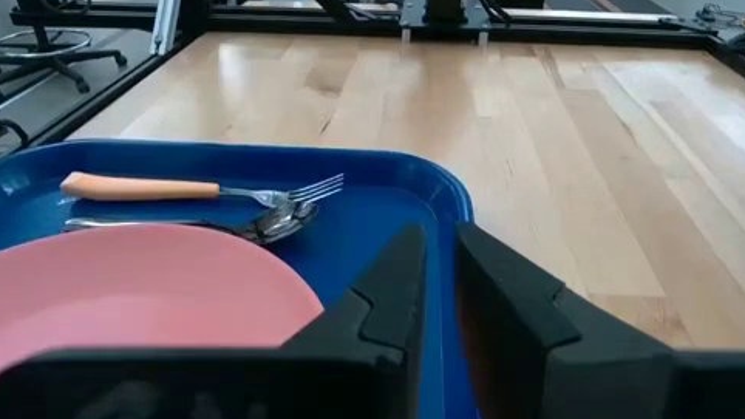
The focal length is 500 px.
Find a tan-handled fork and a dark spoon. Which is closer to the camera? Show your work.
Tan-handled fork: at (192, 187), depth ≈ 34.5 cm
Dark spoon: at (275, 223), depth ≈ 31.1 cm
Depths: 31.1 < 34.5
Answer: dark spoon
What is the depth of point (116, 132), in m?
0.442
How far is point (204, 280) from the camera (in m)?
0.251
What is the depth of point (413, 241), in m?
0.096
